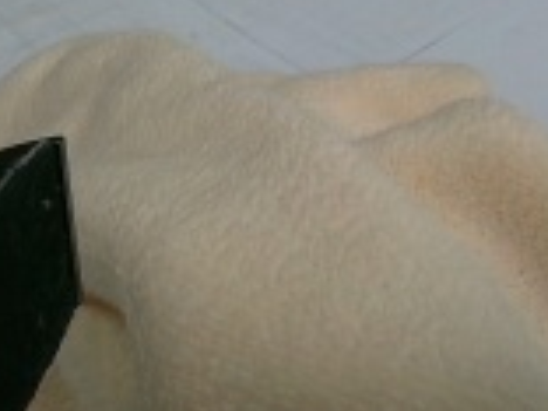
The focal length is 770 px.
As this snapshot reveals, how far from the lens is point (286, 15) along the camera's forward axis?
36.1cm

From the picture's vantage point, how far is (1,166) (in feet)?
0.28

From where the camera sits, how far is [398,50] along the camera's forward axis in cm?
34.2

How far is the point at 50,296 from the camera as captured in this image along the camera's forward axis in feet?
0.30

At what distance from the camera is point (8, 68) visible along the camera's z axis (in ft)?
1.10

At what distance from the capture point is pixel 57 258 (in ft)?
0.31

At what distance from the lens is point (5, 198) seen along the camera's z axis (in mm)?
82

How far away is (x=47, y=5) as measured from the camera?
1.209 feet
